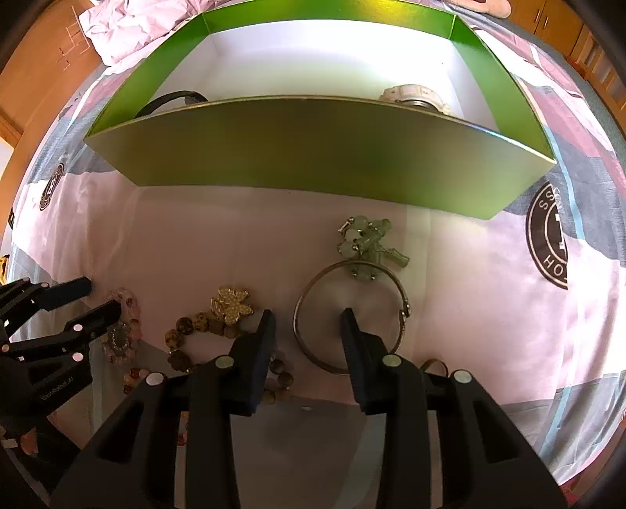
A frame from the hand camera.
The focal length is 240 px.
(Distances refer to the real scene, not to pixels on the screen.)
- how far is it point (x=385, y=259) to point (x=392, y=68)
- 0.194 m.
- Could you tell me how far apart point (x=378, y=450) and point (x=333, y=287) really are?
- 0.101 m.
- What's the camera depth reading for point (x=247, y=352)?
- 0.083 m.
